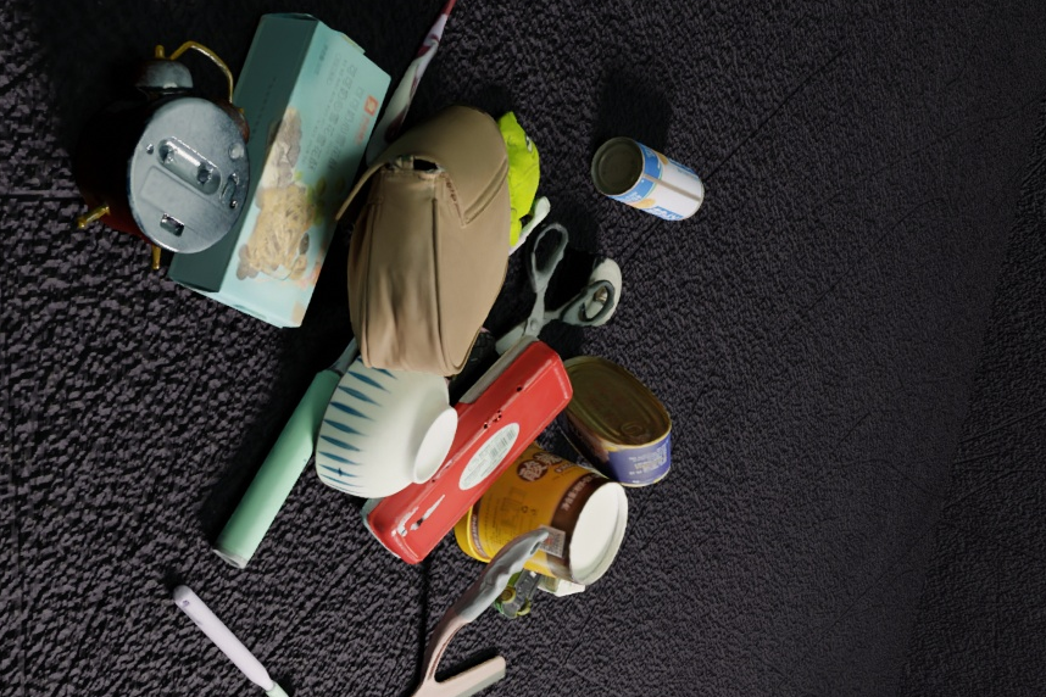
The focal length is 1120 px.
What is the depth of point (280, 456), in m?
0.760
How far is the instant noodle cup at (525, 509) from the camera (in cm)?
97.6
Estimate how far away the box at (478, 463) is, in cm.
88.2
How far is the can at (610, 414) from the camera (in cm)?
100.1
